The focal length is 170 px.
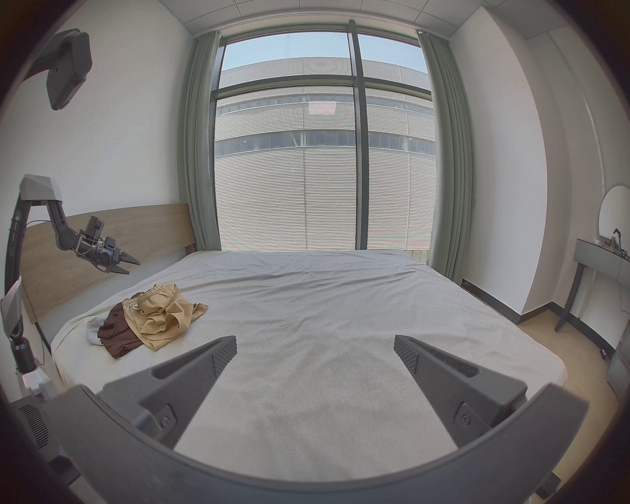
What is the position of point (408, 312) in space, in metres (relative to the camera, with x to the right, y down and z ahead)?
(0.360, 0.229, 0.578)

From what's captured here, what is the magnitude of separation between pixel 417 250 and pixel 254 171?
1.756m

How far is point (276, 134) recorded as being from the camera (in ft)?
4.521

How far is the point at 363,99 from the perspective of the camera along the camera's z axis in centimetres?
116.6

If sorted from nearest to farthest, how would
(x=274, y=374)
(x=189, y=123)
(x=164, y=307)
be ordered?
1. (x=274, y=374)
2. (x=164, y=307)
3. (x=189, y=123)

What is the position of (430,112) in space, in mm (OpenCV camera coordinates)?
(1185, -1423, 1203)

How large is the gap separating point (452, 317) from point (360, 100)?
1.730 m

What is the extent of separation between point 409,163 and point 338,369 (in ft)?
5.575

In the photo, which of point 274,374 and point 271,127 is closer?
point 274,374

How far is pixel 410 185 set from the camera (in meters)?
1.400

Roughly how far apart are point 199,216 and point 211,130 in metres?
0.879

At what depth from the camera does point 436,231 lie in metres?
1.358

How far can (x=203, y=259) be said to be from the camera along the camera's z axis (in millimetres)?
1247

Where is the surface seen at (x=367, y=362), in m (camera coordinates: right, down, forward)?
(0.138, 0.283, 0.379)

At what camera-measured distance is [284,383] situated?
1.100 ft

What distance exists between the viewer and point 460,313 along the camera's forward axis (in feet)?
1.697

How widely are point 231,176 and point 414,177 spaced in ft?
5.741

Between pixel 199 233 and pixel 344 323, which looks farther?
pixel 199 233

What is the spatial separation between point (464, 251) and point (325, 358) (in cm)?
177.0

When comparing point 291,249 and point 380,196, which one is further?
point 291,249

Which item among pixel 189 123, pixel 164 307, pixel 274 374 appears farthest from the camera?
pixel 189 123

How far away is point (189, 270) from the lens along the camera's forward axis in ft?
3.345

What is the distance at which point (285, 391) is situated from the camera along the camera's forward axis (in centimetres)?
31.5
